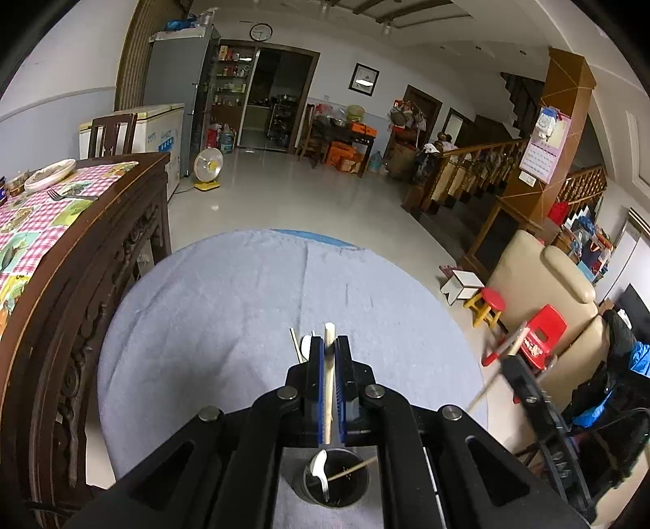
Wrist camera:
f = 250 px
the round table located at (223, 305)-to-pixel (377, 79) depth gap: 9.7 ft.
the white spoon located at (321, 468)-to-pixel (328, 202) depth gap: 8.2 ft.
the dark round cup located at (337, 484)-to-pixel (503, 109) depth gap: 10.3 ft.
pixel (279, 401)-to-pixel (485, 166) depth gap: 9.0 ft.
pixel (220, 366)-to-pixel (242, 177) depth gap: 7.6 ft.
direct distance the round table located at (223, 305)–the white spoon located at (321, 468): 1.3 ft.
